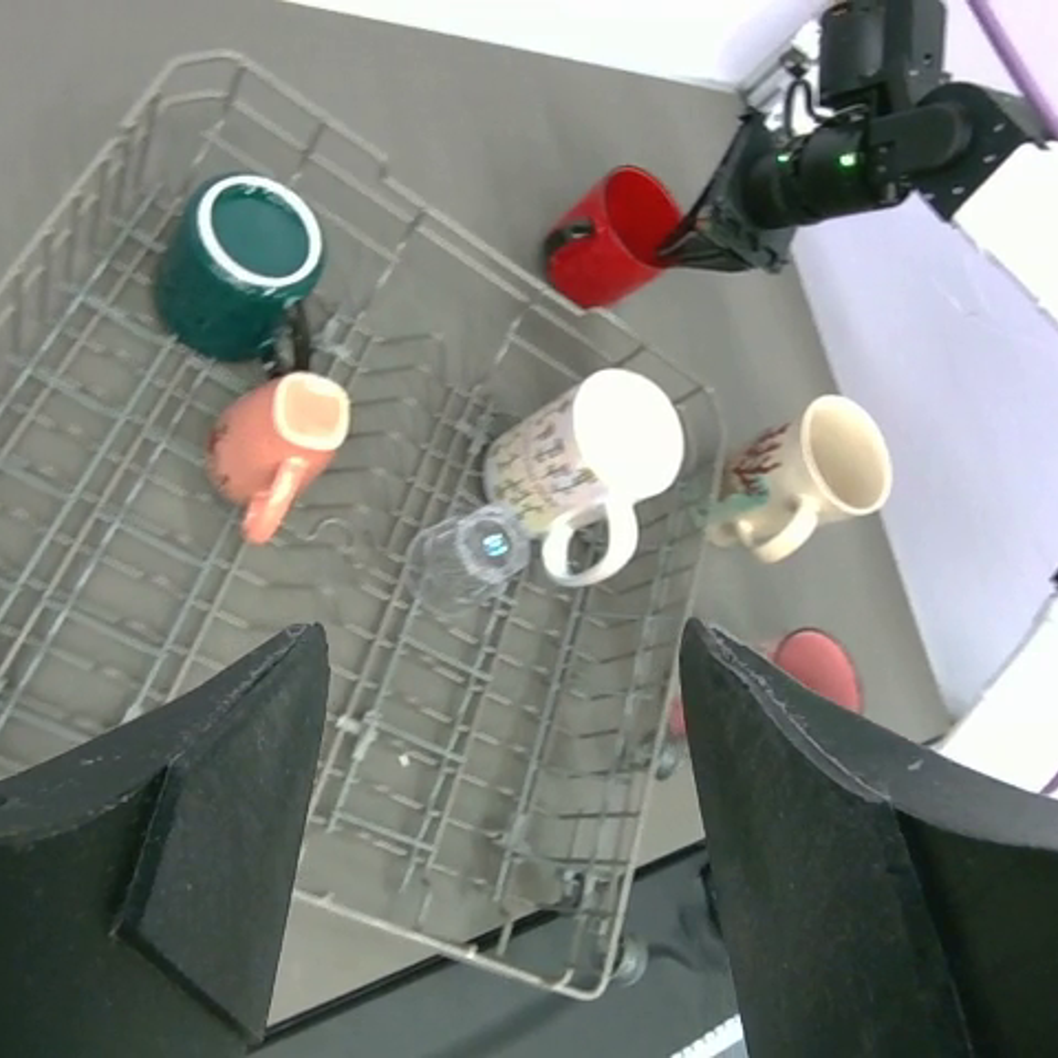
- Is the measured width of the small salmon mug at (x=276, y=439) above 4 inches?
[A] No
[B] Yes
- A
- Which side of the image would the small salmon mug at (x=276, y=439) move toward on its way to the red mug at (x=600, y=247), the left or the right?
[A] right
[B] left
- A
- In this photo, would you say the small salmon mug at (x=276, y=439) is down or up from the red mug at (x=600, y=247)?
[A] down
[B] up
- A
